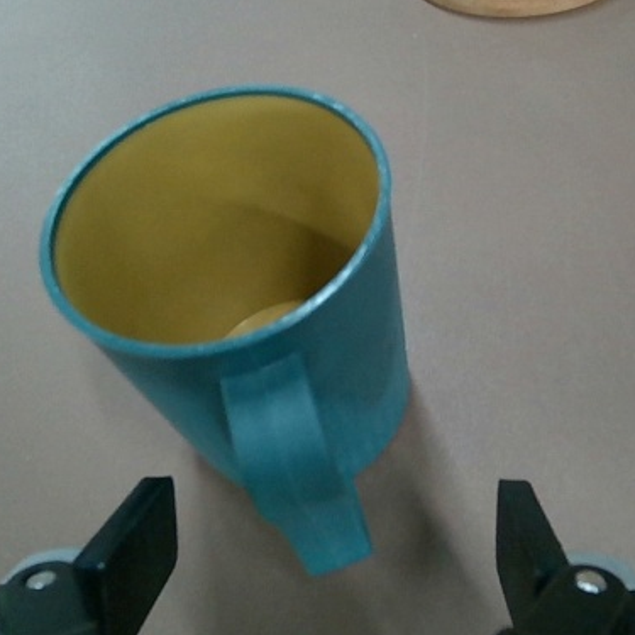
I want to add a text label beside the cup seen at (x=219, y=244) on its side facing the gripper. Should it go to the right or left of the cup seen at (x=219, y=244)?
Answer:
right
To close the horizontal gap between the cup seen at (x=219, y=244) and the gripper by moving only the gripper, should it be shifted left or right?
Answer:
left
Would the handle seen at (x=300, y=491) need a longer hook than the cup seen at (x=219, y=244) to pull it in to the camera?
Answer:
no
